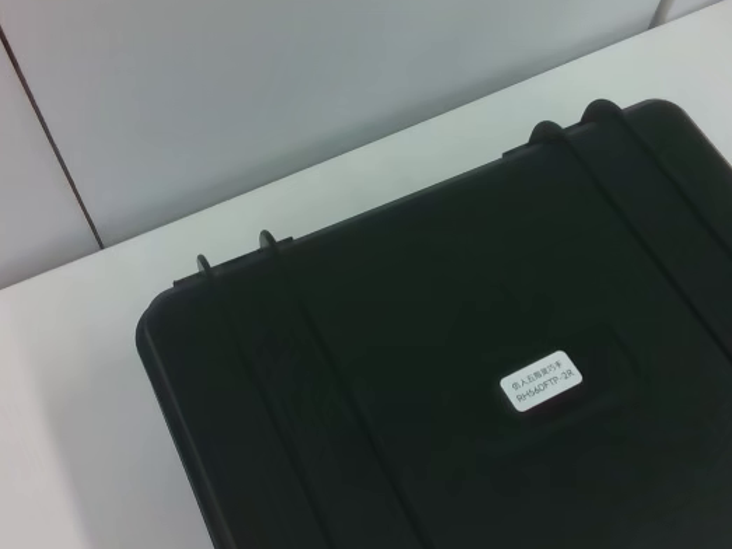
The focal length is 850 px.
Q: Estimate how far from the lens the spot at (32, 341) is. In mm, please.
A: The spot at (32, 341) sits about 318 millimeters away.
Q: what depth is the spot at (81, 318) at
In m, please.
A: That's 0.321 meters.
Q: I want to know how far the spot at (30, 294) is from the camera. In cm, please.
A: The camera is 32.3 centimeters from the spot at (30, 294).
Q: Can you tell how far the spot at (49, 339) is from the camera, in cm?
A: 31.8 centimeters or so.
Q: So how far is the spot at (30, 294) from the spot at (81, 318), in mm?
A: ~22 millimeters
